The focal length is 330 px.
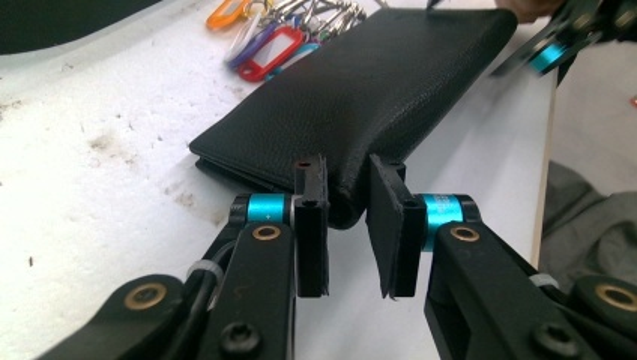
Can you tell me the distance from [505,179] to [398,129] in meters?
0.12

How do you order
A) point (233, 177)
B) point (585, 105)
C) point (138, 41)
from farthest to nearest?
point (585, 105) → point (138, 41) → point (233, 177)

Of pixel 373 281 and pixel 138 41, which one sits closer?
pixel 373 281

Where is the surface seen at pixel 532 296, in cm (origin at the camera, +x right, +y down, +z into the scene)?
(3.5, 1.9, 5.4)

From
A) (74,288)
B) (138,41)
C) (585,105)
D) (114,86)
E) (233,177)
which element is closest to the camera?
(74,288)

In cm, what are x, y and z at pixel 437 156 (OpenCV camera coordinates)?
(7.1, -1.4, 19.5)

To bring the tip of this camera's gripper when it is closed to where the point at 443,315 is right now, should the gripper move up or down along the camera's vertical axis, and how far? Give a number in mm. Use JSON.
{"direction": "down", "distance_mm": 24}

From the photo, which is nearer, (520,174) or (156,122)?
(156,122)

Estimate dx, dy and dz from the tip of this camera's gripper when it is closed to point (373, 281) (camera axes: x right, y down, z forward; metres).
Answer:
(0.015, 0.037, 0.030)

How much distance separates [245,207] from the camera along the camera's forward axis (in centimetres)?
8.5

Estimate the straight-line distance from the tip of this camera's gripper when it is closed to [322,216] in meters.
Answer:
0.04

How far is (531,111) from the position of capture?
241 mm

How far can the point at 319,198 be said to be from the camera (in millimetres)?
79

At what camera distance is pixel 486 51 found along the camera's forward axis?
0.18m

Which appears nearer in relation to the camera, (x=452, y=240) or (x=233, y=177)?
(x=452, y=240)

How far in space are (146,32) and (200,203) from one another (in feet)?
0.43

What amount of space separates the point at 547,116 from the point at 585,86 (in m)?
1.88

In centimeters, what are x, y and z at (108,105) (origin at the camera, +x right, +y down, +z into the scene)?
(-10.8, -3.8, 16.7)

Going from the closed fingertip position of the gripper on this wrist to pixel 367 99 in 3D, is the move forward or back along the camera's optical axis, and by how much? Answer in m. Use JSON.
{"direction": "forward", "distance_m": 0.018}

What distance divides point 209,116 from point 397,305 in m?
0.13

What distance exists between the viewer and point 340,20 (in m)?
0.23

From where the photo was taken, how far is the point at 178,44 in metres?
0.20

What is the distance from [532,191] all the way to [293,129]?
0.514 ft

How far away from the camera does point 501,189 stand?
191 mm

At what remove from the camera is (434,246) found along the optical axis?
0.08m

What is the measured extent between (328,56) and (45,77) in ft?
0.49

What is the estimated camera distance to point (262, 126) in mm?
138
